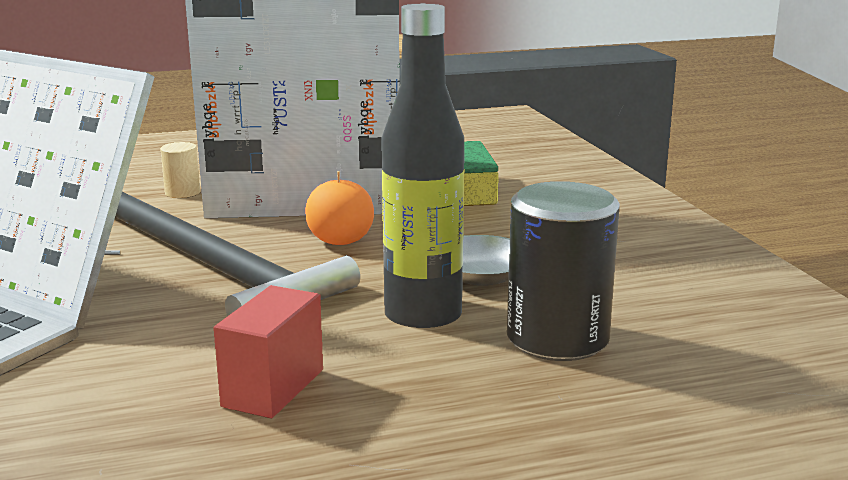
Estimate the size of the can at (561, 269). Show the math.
Real span: about 12.5 cm
Edges: (556, 360), (566, 182)
Apparent span = sqrt((566 - 556)^2 + (360 - 182)^2) = 178 px
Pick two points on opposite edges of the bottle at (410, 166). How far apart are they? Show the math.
Real span: about 5.8 cm
Edges: (382, 166), (463, 166)
Apparent span = 463 - 382 = 81 px
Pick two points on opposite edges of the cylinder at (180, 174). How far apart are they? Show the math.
Real span: about 5.6 cm
Edges: (178, 142), (183, 197)
Apparent span = sqrt((183 - 178)^2 + (197 - 142)^2) = 55 px
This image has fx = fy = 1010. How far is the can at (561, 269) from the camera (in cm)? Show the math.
Distance = focal length * real span / apparent span = 1010 * 12.5 / 178 = 70.9 cm
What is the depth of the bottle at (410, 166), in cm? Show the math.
Distance = focal length * real span / apparent span = 1010 * 5.8 / 81 = 72.3 cm
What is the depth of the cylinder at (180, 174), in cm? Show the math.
Distance = focal length * real span / apparent span = 1010 * 5.6 / 55 = 102.8 cm
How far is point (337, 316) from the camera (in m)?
0.770
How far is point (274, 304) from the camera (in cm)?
65.2
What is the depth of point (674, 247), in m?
0.902
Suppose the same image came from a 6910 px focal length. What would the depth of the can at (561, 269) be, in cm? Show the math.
Distance = focal length * real span / apparent span = 6910 * 12.5 / 178 = 485.3 cm
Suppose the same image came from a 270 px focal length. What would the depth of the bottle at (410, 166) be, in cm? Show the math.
Distance = focal length * real span / apparent span = 270 * 5.8 / 81 = 19.3 cm
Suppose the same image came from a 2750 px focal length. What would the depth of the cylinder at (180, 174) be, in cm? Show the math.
Distance = focal length * real span / apparent span = 2750 * 5.6 / 55 = 280.0 cm
